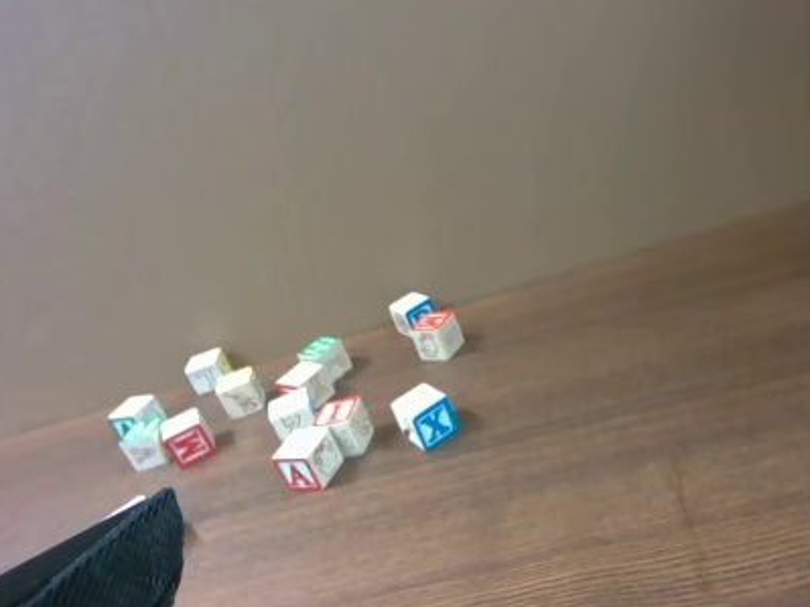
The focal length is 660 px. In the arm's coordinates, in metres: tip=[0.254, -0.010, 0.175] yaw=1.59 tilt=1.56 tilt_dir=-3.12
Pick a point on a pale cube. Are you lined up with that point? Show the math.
Pale cube: at (307, 457)
Spot straight below the gripper: below the picture
Offset right in the picture ≈ -0.179 m
Offset up in the picture ≈ 0.268 m
Picture right, in the arm's axes = (cos(yaw), sin(yaw)) = (cos(1.59), sin(1.59)) = (-0.019, 1.000)
Picture up, in the arm's axes = (-sin(yaw), cos(yaw)) = (-1.000, -0.019)
Move = offset right · picture right + offset up · picture up = -0.179 · (-0.019, 1.000) + 0.268 · (-1.000, -0.019) = (-0.265, -0.184) m
Goal = tip + move = (0.254, -0.010) + (-0.265, -0.184) = (-0.011, -0.194) m
Distance to move = √((-0.265)² + (-0.184)²) = 0.323 m
Lined up (within 0.02 m)? 0.323 ≥ 0.02, so no
